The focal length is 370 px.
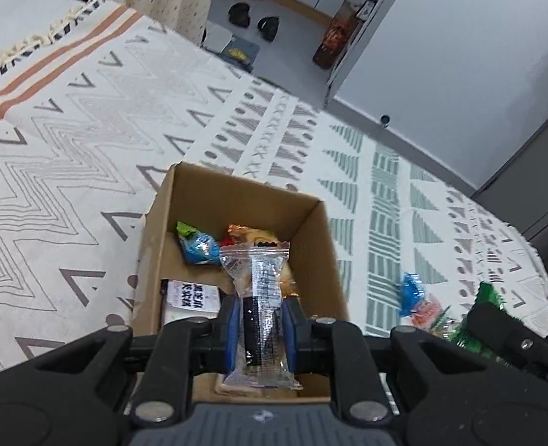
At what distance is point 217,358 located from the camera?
0.096 meters

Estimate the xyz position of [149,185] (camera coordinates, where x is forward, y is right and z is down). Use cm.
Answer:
(40.5, -14.4, -4.3)

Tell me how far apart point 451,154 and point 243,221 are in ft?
5.108

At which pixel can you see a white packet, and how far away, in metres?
(191, 298), 0.307 metres

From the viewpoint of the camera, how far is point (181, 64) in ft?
1.939

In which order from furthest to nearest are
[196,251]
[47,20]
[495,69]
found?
1. [495,69]
2. [47,20]
3. [196,251]

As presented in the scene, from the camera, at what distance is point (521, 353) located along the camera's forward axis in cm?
11.5

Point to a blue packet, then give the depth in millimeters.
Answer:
(197, 246), 341 millimeters

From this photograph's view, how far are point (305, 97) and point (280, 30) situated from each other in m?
0.689

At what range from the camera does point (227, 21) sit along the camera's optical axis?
5.931ft

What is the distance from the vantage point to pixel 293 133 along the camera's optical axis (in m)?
0.597

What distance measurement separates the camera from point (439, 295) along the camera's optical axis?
0.503 meters

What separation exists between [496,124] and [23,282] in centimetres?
177.5

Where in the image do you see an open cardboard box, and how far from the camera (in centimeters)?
(186,193), 33.6 centimeters

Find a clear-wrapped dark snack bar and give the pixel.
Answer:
(260, 306)

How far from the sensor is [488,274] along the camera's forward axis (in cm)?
58.5

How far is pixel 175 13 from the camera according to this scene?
737 mm

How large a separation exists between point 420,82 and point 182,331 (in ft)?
5.262

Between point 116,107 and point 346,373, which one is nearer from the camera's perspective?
point 346,373

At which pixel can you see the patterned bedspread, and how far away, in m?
(44,164), 0.361 m

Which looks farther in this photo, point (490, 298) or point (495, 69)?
point (495, 69)

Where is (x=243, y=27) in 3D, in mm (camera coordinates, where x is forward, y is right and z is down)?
(1809, -159, -1071)
